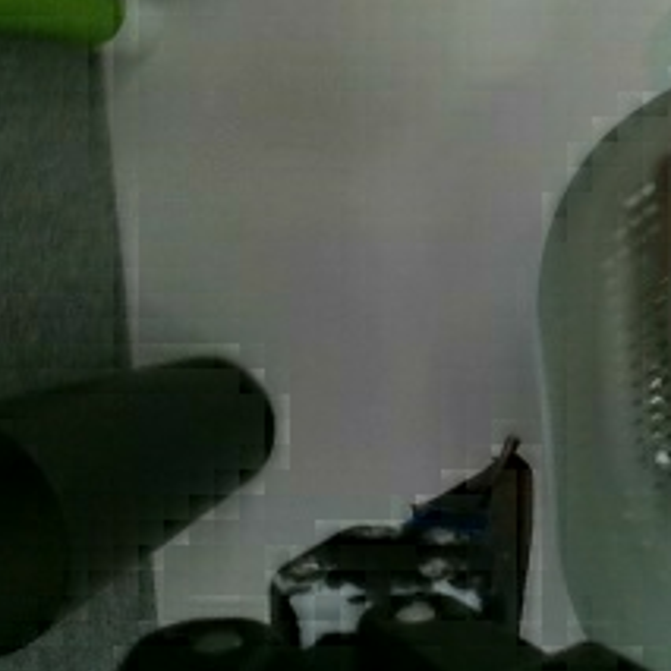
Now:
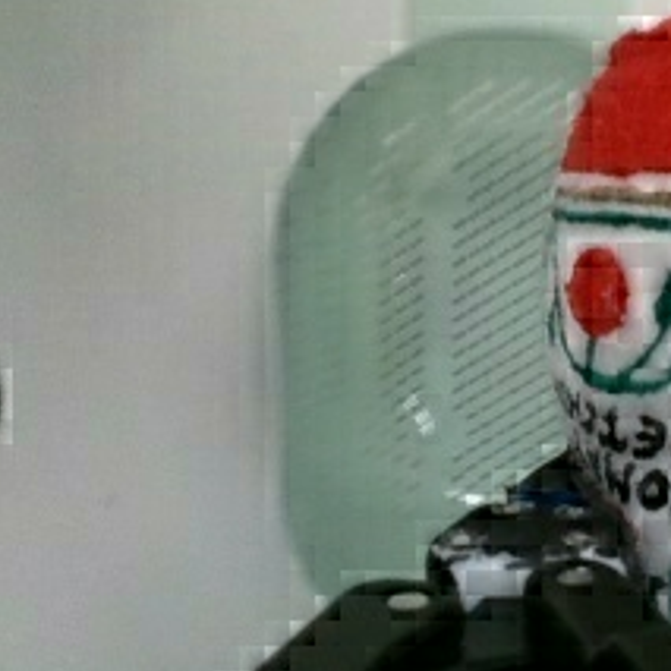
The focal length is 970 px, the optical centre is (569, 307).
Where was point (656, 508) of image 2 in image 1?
moved
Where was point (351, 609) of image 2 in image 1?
on the gripper
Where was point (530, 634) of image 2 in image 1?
on the gripper
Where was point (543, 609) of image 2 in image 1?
on the gripper
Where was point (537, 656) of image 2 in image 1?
on the gripper
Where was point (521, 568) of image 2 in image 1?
on the gripper
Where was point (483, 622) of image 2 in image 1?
on the gripper
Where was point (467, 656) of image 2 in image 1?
on the gripper
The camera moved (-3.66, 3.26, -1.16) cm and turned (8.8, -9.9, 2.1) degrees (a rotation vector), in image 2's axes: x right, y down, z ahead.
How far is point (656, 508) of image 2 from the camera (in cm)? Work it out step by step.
Same point in image 1: it moved, so can't triangulate
Depth by eye ≈ 13.7 cm
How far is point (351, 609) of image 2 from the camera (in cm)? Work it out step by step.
Same point in image 1: it moves with the camera, so can't triangulate
Depth by eye ≈ 10.2 cm
